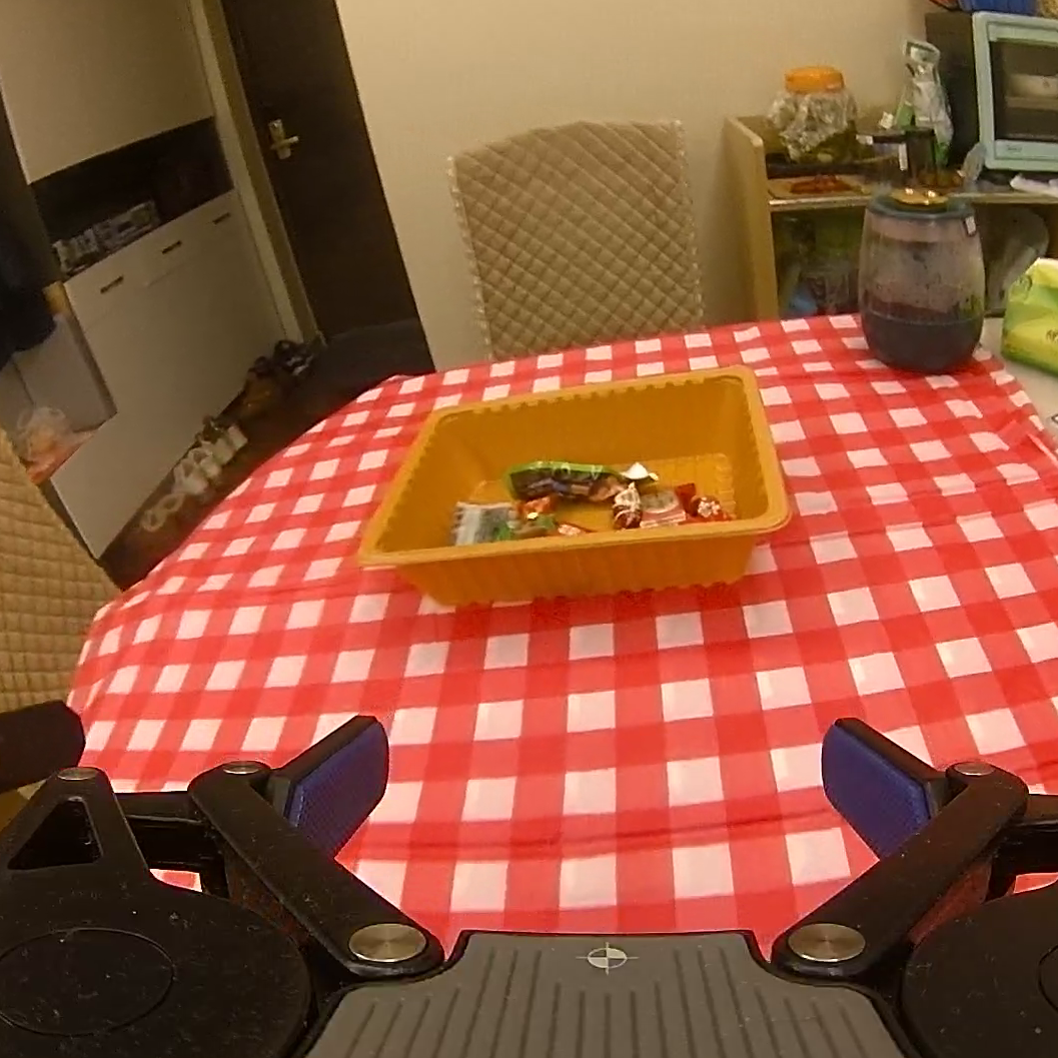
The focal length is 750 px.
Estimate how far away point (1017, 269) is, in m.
1.269
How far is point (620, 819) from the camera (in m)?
0.373
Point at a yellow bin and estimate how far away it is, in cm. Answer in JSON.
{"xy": [699, 426], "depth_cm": 61.5}
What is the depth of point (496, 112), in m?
1.378
